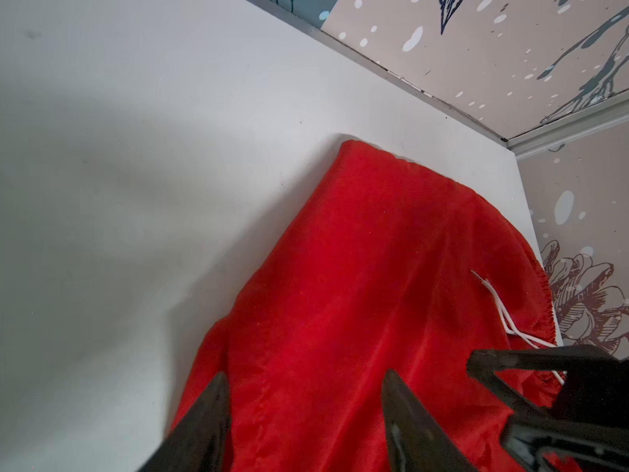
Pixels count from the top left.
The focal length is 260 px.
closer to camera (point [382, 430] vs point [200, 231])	Point [200, 231].
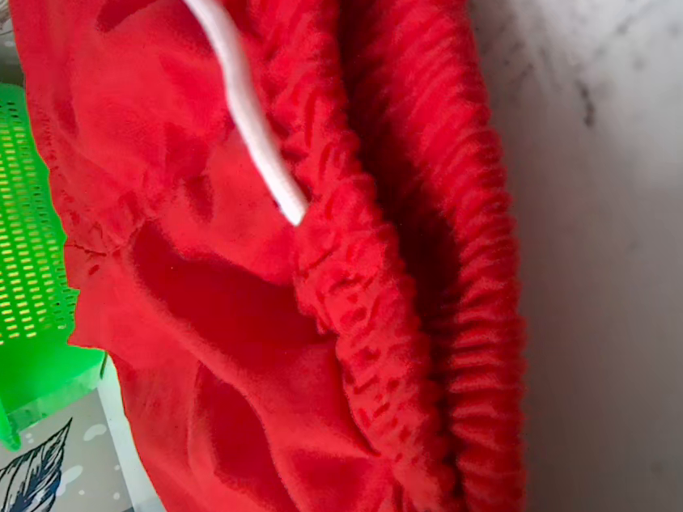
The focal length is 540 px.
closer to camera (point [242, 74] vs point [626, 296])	Point [626, 296].
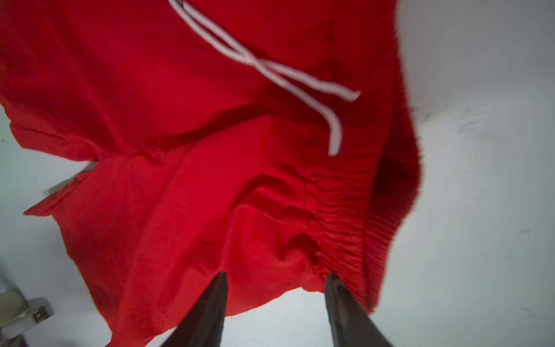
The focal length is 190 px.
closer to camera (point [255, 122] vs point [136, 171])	Point [255, 122].
